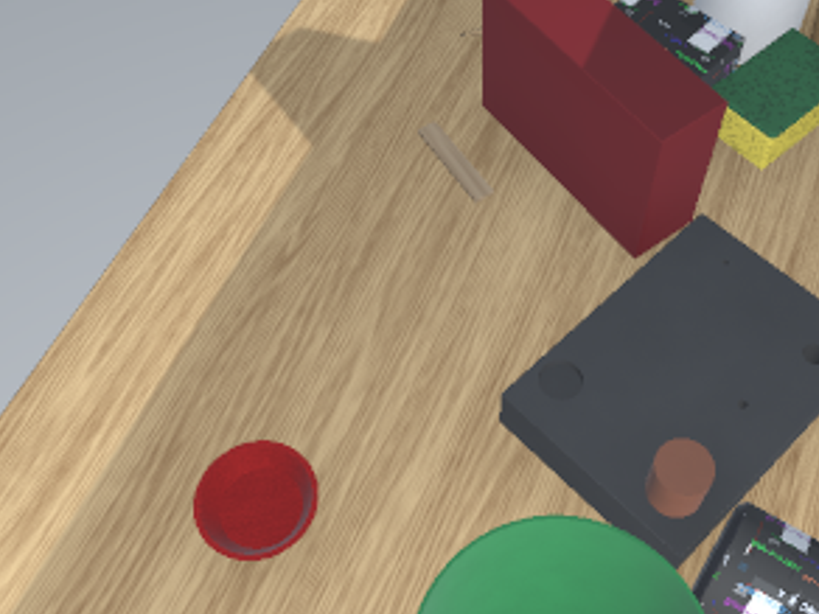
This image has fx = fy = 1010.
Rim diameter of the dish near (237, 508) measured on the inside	6.7 cm
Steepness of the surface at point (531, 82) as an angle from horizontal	90 deg
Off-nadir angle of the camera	31 deg
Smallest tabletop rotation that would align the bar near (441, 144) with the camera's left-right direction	59 deg
